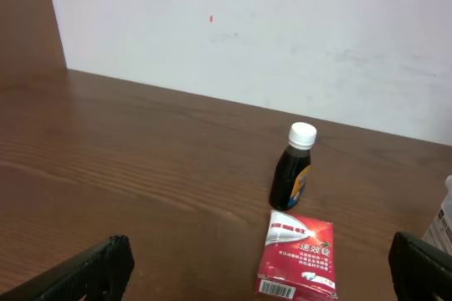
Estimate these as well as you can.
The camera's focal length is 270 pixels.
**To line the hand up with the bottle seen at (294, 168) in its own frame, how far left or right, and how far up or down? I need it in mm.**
Right by 46 millimetres, then down by 87 millimetres

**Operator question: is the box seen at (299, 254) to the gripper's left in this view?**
No

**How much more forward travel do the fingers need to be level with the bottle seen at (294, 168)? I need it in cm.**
Roughly 20.8 centimetres

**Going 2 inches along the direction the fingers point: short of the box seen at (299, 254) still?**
Yes

